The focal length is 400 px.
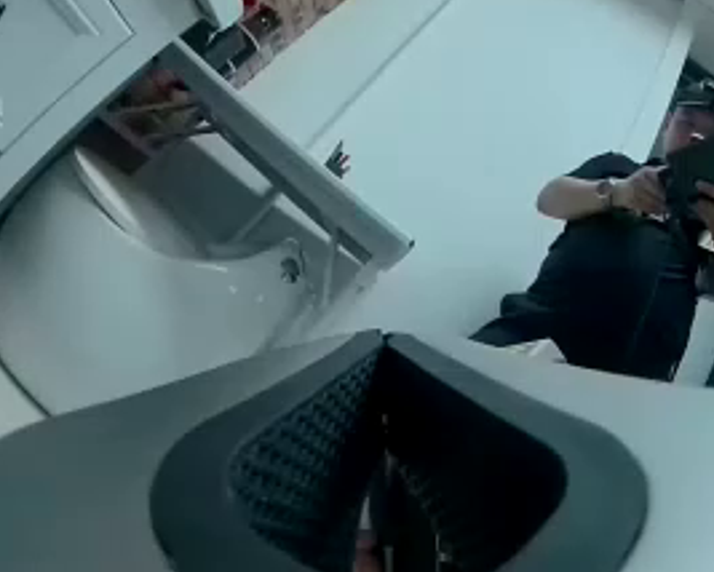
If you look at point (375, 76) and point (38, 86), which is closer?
point (38, 86)

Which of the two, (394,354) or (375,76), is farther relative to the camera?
(375,76)

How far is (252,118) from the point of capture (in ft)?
2.090

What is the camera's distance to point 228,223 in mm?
1110

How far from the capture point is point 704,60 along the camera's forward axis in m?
1.392

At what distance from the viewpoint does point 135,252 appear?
652 mm

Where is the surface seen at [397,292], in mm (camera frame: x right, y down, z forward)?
(123, 23, 1296)

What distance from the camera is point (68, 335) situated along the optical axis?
2.025 ft

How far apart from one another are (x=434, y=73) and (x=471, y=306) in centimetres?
83.3

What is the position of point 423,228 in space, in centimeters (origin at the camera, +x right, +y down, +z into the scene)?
(21.4, -17.9, 130.1)

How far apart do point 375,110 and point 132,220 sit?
946mm

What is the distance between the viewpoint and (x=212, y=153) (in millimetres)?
1102

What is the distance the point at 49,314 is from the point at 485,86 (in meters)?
1.415

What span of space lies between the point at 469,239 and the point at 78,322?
1067 millimetres

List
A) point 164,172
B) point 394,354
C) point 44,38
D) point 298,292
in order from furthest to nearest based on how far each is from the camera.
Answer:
point 164,172 > point 298,292 > point 44,38 > point 394,354

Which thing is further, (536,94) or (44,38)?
(536,94)

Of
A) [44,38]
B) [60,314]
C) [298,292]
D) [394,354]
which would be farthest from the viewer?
[298,292]

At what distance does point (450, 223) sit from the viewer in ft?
4.255

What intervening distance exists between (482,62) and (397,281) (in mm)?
872

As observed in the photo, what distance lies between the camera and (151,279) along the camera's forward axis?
2.182ft

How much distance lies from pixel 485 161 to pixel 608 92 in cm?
62.5

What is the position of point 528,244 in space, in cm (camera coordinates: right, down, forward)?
(56.0, -11.3, 128.2)

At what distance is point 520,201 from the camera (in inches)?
50.64
